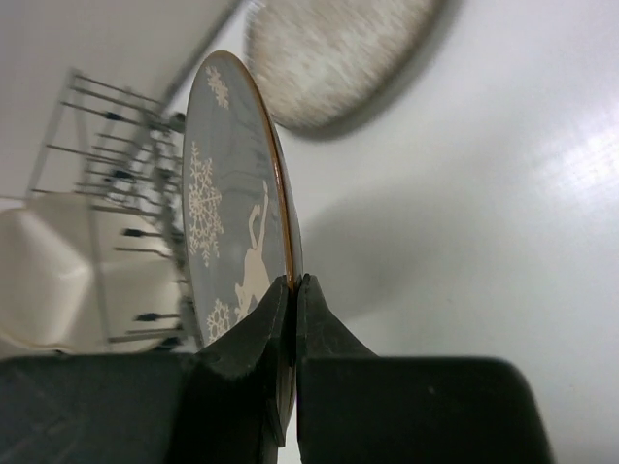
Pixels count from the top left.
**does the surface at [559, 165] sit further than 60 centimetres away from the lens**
nope

